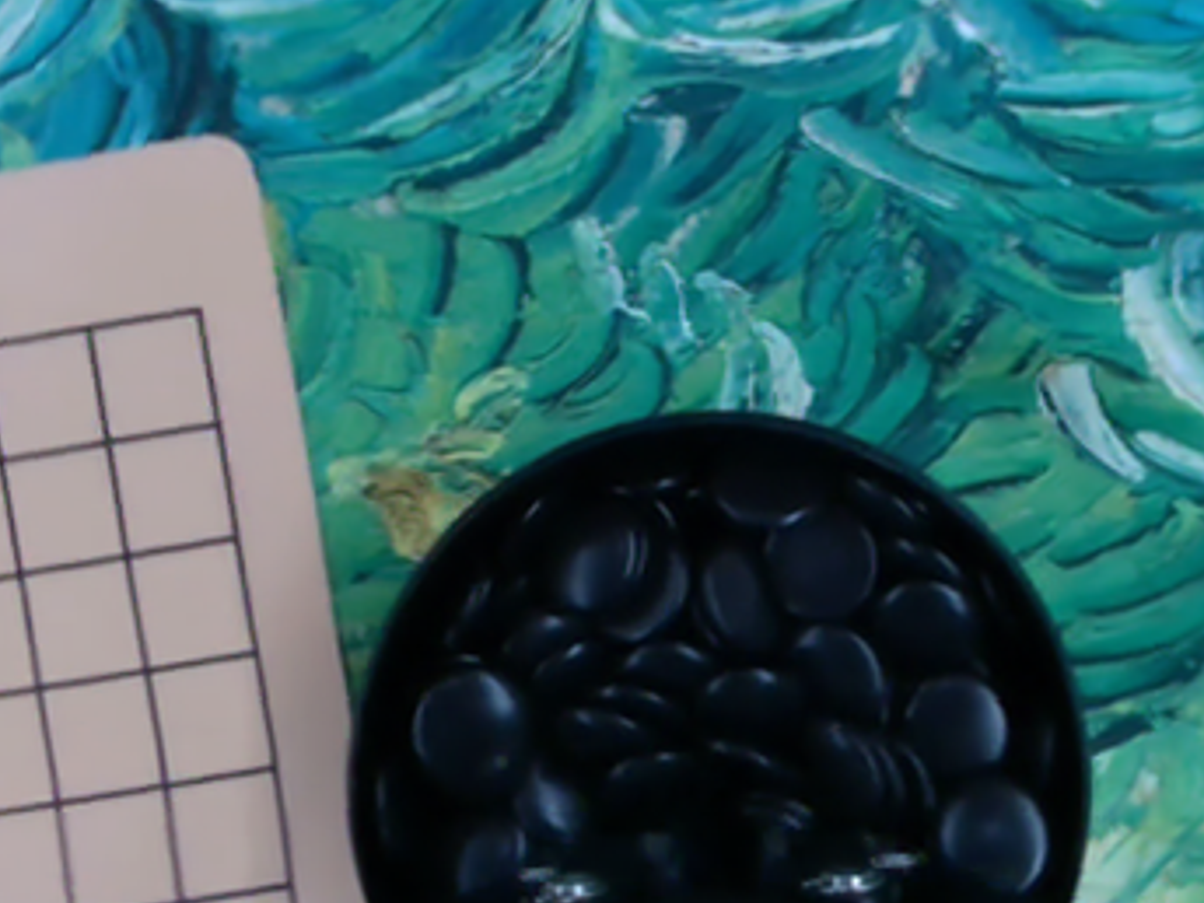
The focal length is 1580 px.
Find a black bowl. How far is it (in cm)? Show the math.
Pixel: (719, 663)
Endpoints: (370, 683), (1059, 655)
Span in pixels = √((1059 - 370)² + (683 - 655)²) = 690 px
Physical span ≈ 12.3 cm
Depth = focal length × physical span / span in pixels = 1580 × 12.3 / 690 = 28.2 cm
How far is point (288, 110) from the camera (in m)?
0.326
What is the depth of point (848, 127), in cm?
32.0
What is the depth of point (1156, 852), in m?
0.318
